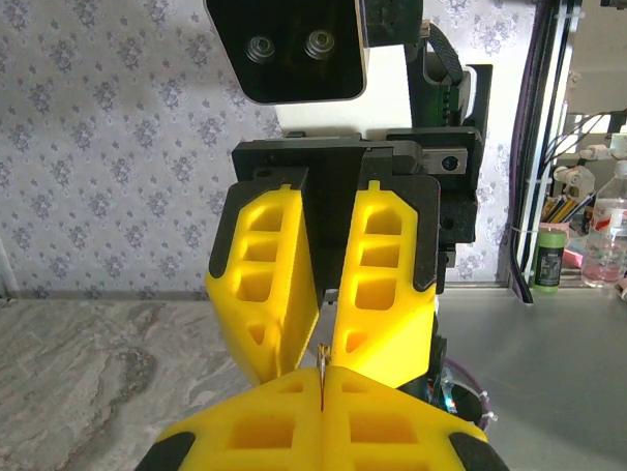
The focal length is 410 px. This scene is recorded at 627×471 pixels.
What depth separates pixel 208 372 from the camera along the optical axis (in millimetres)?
563

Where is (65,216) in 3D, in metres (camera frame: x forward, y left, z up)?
(0.782, 0.481, 0.036)

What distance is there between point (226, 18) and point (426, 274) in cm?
9.0

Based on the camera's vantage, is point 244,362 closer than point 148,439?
Yes

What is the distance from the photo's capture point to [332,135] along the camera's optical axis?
0.550ft

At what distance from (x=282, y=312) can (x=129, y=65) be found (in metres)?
0.70

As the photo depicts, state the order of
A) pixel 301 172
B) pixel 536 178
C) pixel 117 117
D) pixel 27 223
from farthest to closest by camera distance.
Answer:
pixel 27 223, pixel 117 117, pixel 536 178, pixel 301 172

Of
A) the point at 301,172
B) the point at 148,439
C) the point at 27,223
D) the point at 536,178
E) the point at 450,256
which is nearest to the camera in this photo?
the point at 301,172

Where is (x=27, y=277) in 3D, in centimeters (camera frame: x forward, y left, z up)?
(84.0, 59.8, -8.9)

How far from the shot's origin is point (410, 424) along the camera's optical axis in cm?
6.7

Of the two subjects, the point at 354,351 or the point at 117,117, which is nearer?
the point at 354,351

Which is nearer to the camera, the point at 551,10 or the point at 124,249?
the point at 551,10

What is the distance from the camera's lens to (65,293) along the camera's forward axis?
0.85m

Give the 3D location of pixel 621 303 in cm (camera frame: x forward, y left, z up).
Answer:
(68.4, -52.7, -11.7)

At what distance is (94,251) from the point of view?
0.81 meters

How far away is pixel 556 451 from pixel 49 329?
747 millimetres

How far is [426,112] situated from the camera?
10.03 inches

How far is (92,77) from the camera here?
68.4cm

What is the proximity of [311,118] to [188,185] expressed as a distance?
0.63 meters

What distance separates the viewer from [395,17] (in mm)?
118

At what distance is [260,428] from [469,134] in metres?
0.12

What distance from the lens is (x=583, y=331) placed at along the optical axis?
0.62m

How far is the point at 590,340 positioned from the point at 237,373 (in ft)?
1.72
